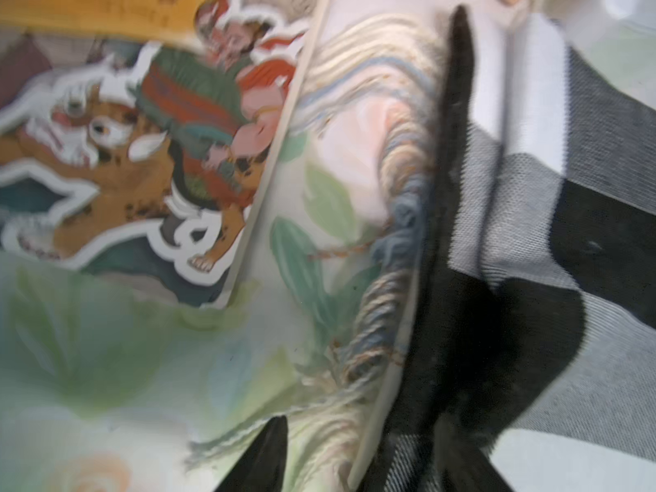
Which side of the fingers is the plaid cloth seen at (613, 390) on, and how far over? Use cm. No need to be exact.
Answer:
right: 14 centimeters
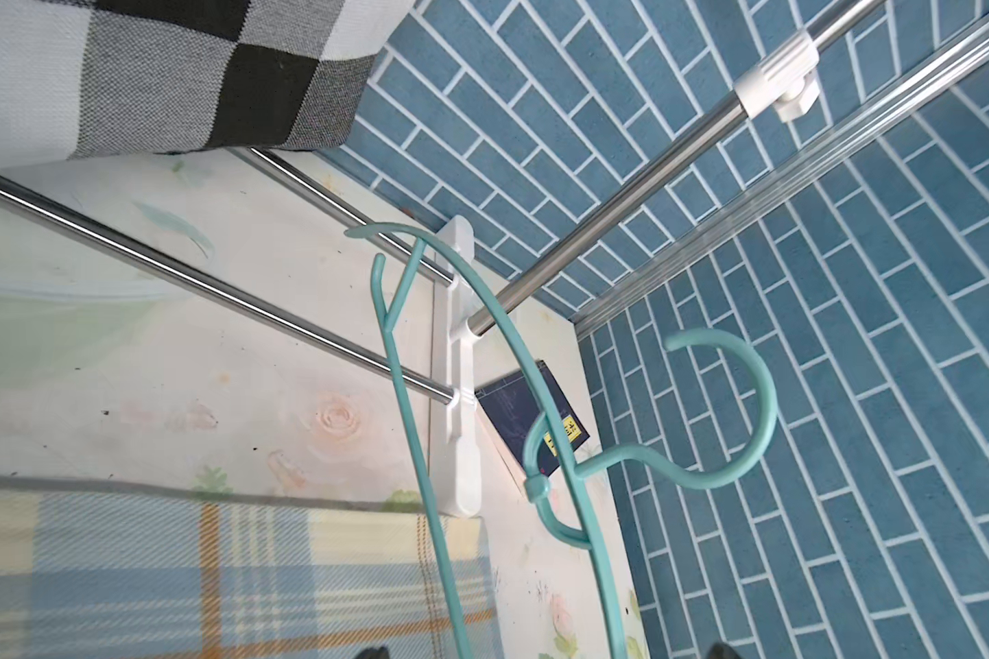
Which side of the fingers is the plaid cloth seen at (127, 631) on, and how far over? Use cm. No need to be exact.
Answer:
left: 22 centimeters
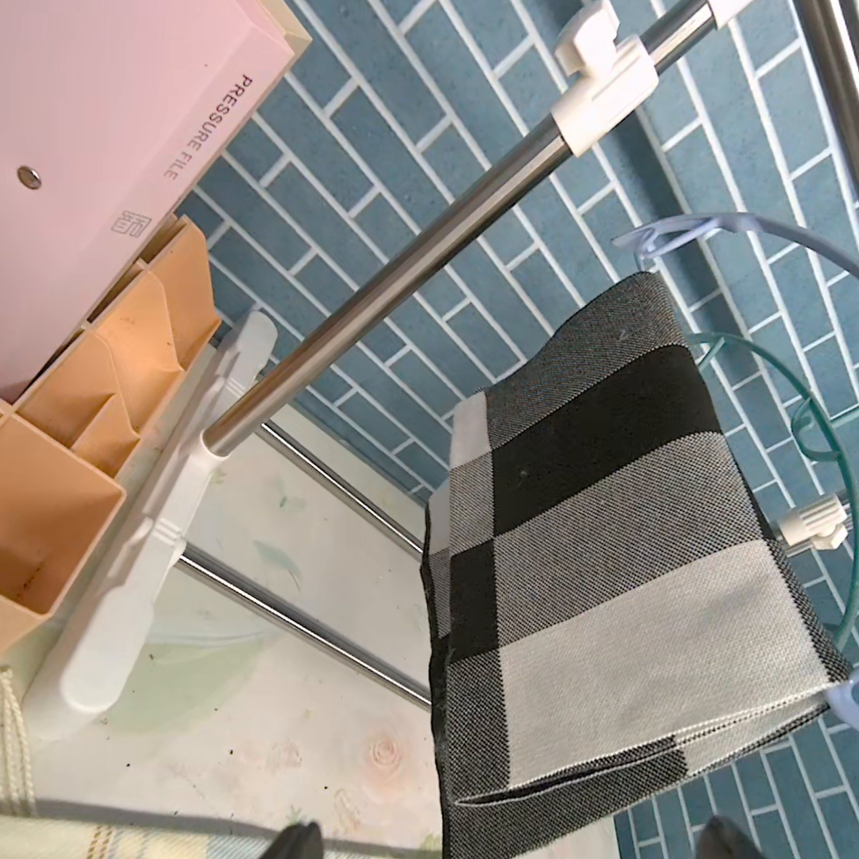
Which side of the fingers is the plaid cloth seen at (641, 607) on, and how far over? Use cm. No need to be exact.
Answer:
right: 7 centimeters
